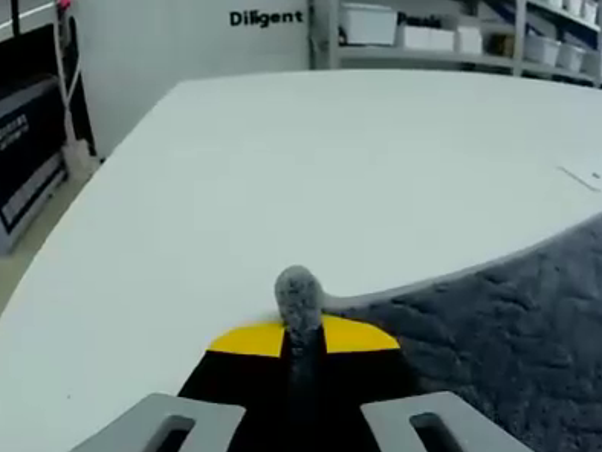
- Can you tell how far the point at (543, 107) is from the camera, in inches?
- 19 in
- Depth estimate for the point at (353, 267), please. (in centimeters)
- 17 cm
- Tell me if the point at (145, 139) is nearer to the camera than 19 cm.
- no
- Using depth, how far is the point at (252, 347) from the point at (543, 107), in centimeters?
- 67 cm
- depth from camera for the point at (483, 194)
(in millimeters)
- 223 mm
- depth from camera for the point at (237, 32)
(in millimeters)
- 1969 mm
